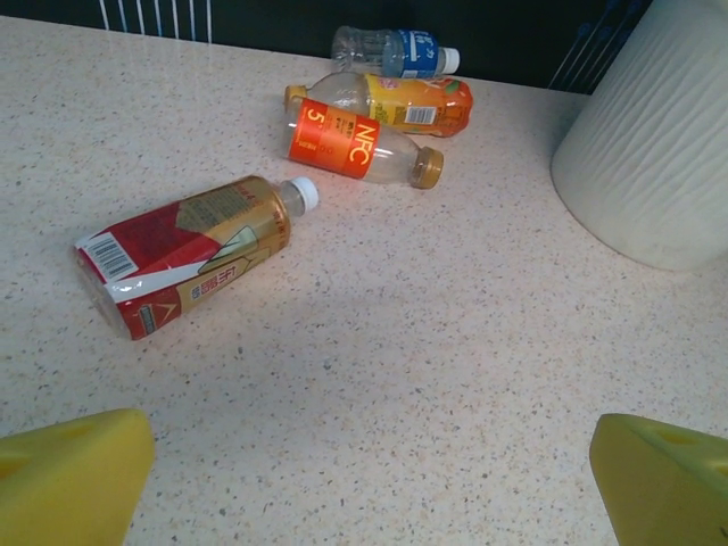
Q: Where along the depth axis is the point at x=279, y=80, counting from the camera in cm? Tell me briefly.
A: 52.2 centimetres, roughly.
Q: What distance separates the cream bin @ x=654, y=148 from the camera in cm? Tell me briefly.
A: Looks like 40.6 centimetres.
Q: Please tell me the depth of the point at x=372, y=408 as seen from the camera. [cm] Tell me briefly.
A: 32.0 centimetres from the camera.
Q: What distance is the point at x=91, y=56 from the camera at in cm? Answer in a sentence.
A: Its depth is about 46.7 centimetres.
